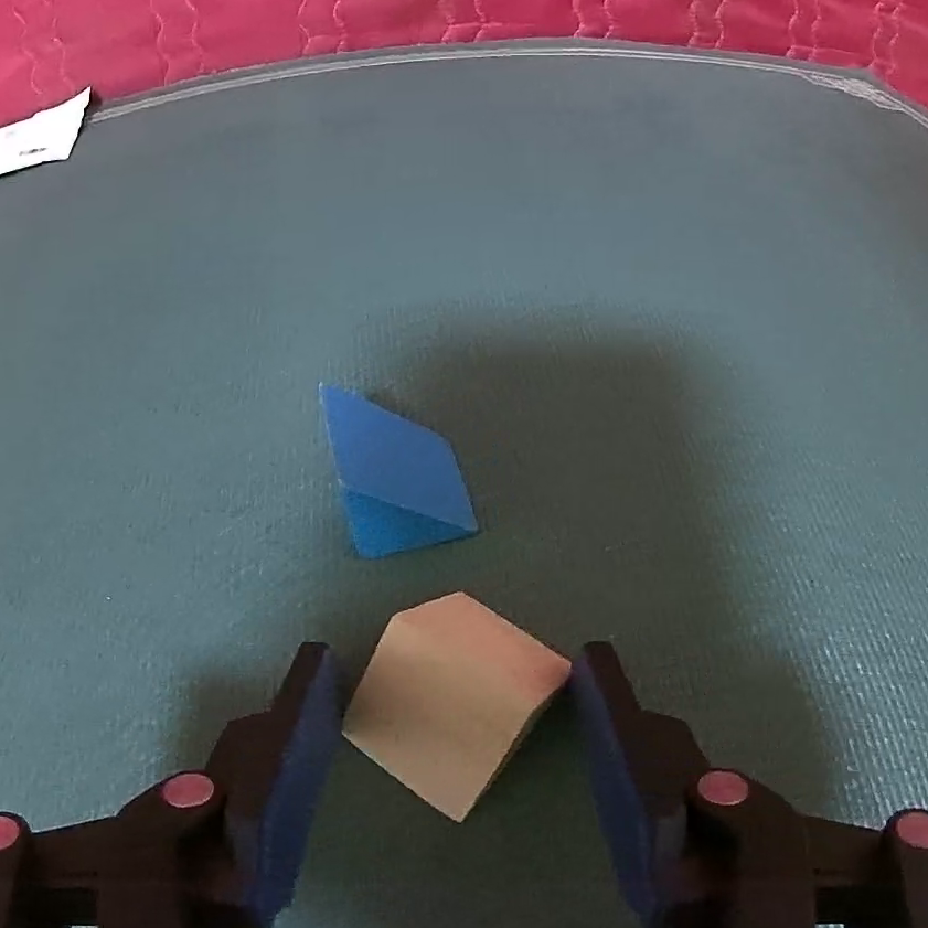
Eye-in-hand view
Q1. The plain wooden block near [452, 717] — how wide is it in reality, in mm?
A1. 30

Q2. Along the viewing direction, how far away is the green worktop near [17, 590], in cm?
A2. 14.0

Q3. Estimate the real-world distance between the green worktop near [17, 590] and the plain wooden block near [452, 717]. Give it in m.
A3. 0.112

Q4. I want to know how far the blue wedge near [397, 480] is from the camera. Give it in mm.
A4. 140

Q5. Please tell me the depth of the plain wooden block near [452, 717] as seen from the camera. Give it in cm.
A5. 11.1

